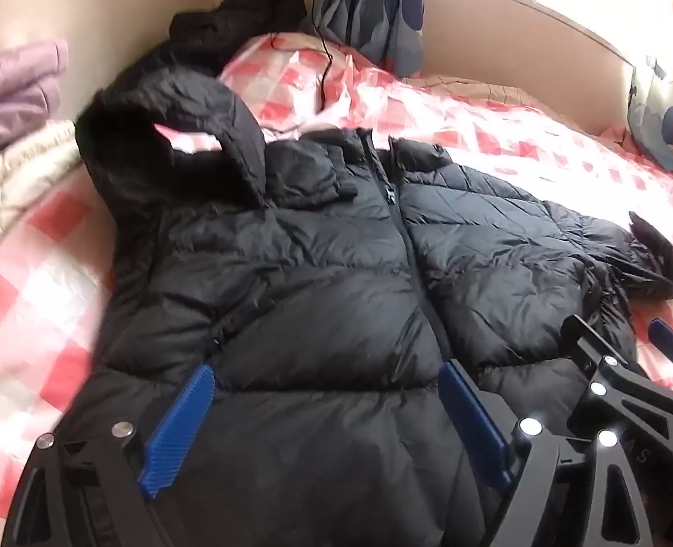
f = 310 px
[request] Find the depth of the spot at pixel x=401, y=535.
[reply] 0.092 metres
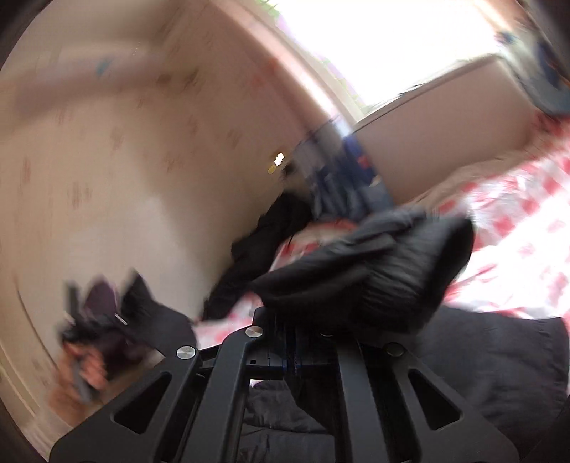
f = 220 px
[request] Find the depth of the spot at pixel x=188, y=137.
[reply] 1.194 metres
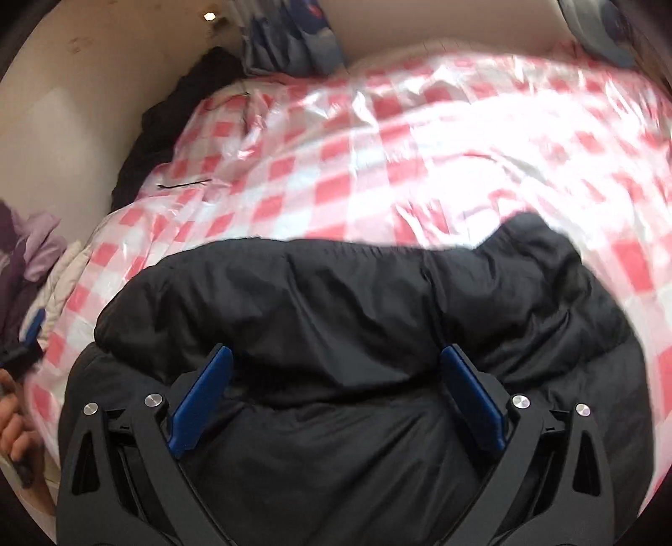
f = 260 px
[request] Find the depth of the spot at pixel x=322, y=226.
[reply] 0.345 metres
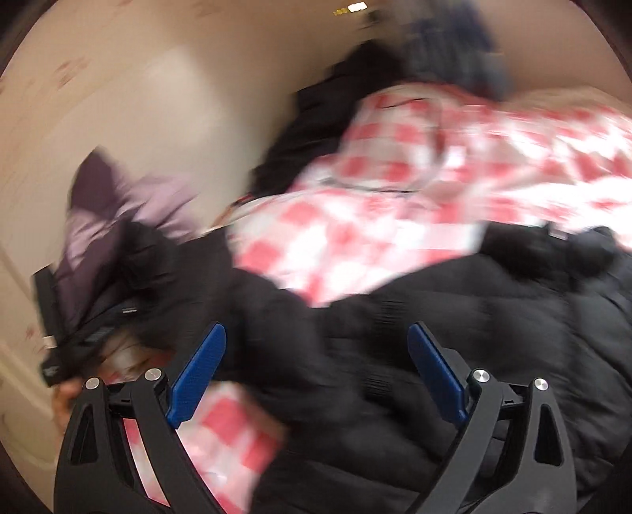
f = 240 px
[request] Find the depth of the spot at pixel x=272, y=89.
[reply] 0.723 metres
